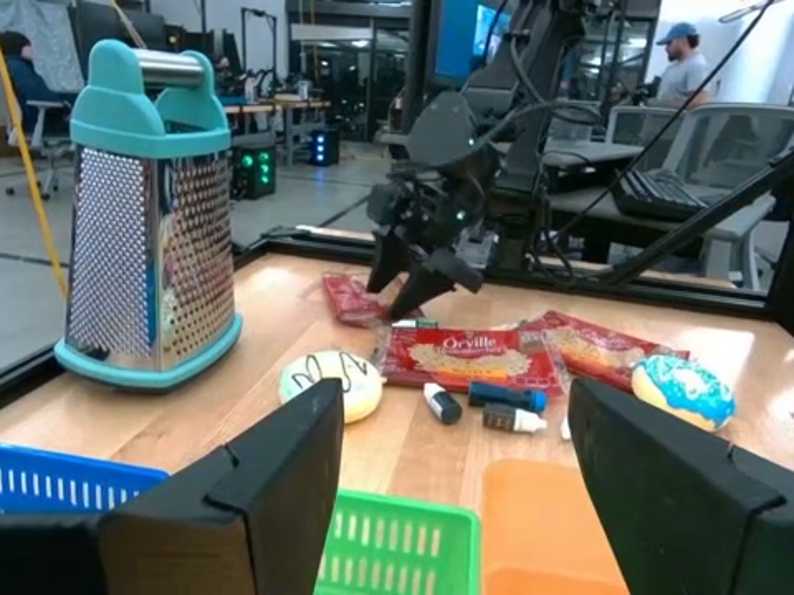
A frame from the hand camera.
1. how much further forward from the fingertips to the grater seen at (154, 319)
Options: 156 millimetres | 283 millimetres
283 millimetres
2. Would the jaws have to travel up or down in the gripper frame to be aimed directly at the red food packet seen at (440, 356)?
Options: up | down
down
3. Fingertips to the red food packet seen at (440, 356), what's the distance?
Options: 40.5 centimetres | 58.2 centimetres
40.5 centimetres
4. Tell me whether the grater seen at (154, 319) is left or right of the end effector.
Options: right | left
left
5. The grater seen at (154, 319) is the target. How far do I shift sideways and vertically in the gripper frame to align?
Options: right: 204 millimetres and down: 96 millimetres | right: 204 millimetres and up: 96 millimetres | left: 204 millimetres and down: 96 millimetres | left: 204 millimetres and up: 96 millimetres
left: 204 millimetres and down: 96 millimetres
